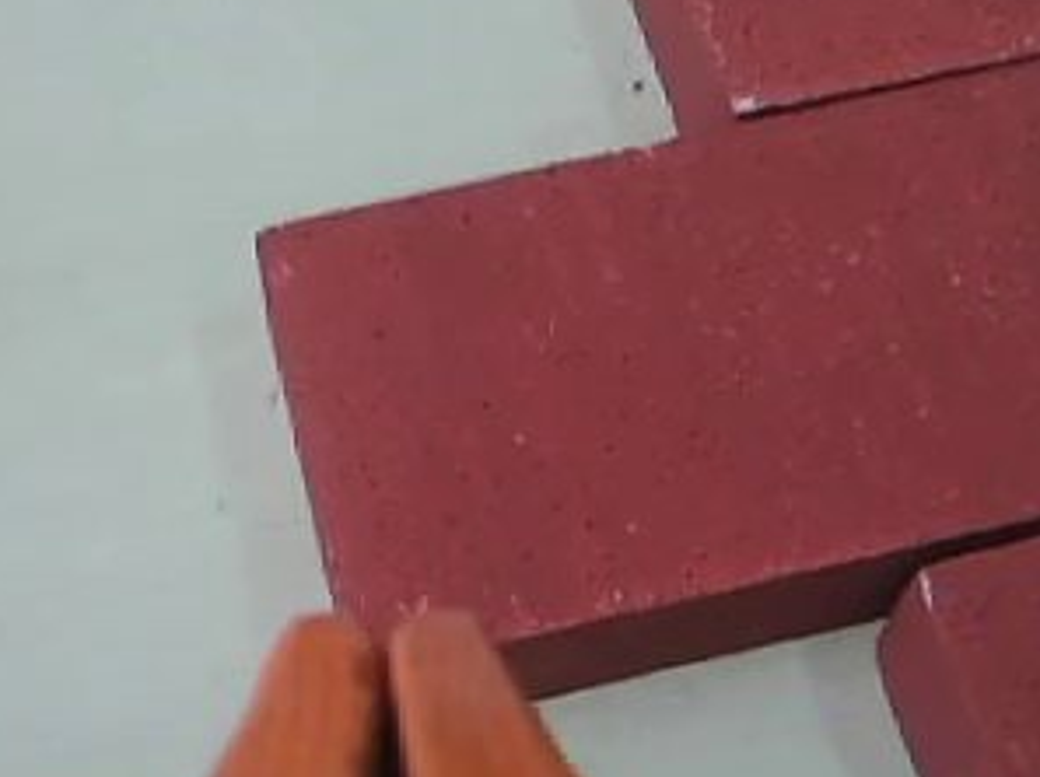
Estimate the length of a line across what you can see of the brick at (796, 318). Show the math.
True size: about 12.7 cm
Edge pixels: (754, 123), (863, 619)
Size in pixels = sqrt((863 - 754)^2 + (619 - 123)^2) = 508 px
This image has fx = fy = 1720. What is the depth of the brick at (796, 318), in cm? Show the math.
Depth = focal length * true size / size in pixels = 1720 * 12.7 / 508 = 43.0 cm
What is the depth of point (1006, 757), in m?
0.366
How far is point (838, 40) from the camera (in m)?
0.460
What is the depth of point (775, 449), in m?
0.401
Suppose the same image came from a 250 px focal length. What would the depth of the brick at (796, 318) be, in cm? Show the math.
Depth = focal length * true size / size in pixels = 250 * 12.7 / 508 = 6.2 cm
